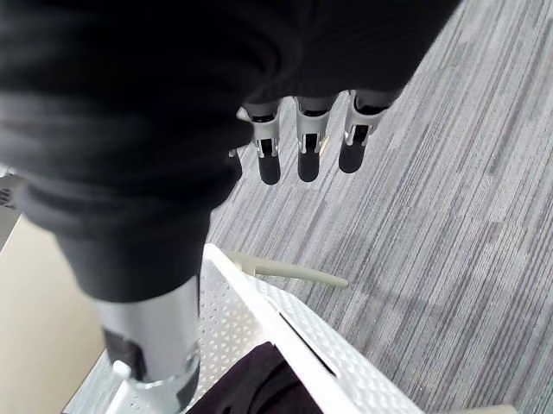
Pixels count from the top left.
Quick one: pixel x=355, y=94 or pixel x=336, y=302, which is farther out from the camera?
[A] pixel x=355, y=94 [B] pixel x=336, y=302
B
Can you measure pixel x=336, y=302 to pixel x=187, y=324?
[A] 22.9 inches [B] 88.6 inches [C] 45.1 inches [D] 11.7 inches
A
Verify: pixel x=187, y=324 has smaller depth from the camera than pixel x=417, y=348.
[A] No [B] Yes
B
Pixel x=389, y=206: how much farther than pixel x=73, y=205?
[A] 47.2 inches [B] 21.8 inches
B
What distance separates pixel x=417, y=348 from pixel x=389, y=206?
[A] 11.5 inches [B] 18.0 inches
A
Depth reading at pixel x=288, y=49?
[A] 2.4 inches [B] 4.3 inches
A
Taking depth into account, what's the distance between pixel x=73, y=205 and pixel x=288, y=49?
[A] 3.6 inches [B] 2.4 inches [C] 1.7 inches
B
